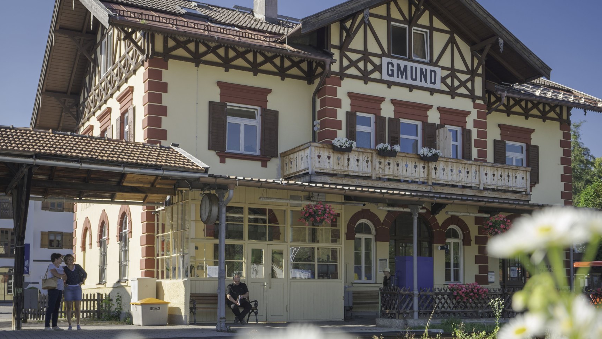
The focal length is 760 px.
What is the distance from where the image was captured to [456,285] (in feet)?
62.5

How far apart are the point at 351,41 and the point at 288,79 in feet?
6.94

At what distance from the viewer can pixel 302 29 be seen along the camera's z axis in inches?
790

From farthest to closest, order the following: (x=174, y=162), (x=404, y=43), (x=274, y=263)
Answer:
(x=404, y=43), (x=274, y=263), (x=174, y=162)

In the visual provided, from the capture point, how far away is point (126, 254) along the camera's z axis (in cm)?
2147

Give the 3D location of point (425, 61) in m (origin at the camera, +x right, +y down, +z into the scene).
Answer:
(3.76, -3.27, 23.02)

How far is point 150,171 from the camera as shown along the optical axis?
15.2 meters

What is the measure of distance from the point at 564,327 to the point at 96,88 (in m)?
24.9

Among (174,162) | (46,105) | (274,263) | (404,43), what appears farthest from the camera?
(46,105)

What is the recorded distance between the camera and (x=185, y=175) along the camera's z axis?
15503 millimetres

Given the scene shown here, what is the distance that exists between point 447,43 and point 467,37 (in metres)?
0.83

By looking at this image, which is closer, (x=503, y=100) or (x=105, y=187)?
(x=105, y=187)

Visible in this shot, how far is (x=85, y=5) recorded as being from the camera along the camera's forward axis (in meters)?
20.9

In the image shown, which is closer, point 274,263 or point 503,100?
point 274,263

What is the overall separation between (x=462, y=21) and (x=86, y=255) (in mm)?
14628

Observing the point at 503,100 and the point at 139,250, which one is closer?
the point at 139,250

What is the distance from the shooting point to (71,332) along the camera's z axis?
1478cm

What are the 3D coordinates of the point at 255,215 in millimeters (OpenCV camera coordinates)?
(-1134, 1151, 19104)

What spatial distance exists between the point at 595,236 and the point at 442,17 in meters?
23.3

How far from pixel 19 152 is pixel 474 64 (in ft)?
48.7

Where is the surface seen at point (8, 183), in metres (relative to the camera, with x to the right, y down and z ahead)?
(-6.33, 0.29, 16.51)

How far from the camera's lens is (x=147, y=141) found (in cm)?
1925

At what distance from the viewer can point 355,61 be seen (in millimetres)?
21746
